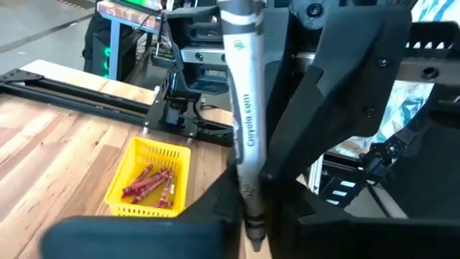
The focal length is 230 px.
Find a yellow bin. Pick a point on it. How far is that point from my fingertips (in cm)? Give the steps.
Where the fingertips would meet: at (253, 172), depth ~ 11.0 cm
Yellow bin: at (147, 152), depth ~ 45.7 cm
Ahead = object depth - fingertip depth = 45.7 - 11.0 = 34.7 cm
Right of the fingertips ~ -17.5 cm
Down from the fingertips ~ 2.2 cm
Distance = sqrt(ahead**2 + right**2 + down**2) = sqrt(34.7**2 + (-17.5)**2 + 2.2**2) = 38.9 cm
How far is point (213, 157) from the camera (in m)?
0.563
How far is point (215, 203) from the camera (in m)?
0.064
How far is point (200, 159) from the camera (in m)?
0.541
